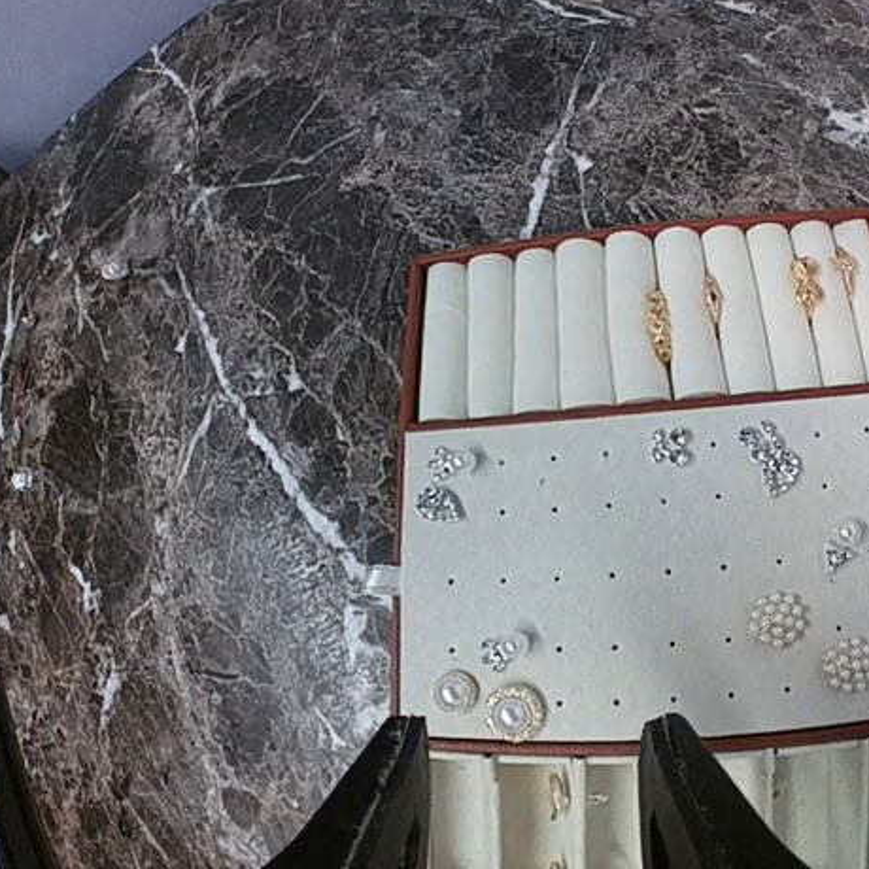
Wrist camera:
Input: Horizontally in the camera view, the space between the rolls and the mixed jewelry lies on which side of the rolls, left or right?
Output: right
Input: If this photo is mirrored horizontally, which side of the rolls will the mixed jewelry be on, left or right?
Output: left
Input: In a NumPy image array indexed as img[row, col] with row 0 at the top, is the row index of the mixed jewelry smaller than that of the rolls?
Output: no
